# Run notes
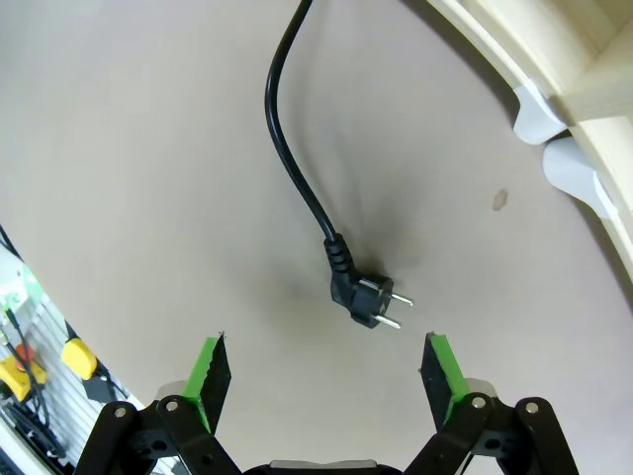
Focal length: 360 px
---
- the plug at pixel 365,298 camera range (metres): 0.22
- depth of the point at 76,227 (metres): 0.27
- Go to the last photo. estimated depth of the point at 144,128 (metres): 0.25
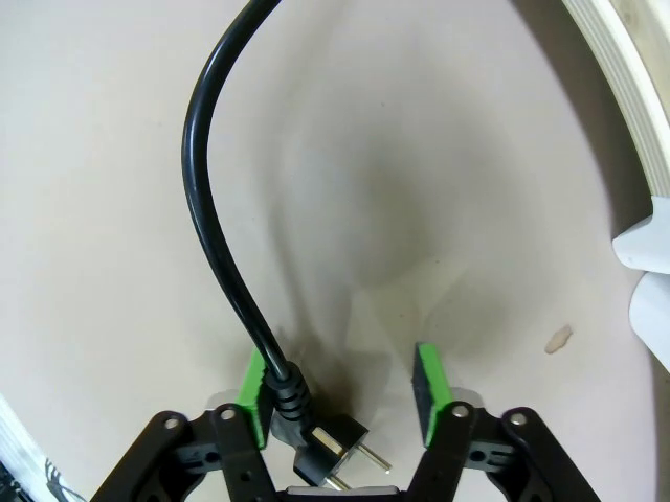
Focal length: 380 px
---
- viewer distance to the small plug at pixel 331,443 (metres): 0.14
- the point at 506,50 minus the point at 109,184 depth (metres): -0.03
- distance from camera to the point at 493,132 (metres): 0.13
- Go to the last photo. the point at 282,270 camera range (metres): 0.15
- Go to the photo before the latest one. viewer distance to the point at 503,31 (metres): 0.15
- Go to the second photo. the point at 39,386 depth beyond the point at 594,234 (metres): 0.05
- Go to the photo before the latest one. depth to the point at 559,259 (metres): 0.23
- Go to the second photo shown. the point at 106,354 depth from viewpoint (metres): 0.18
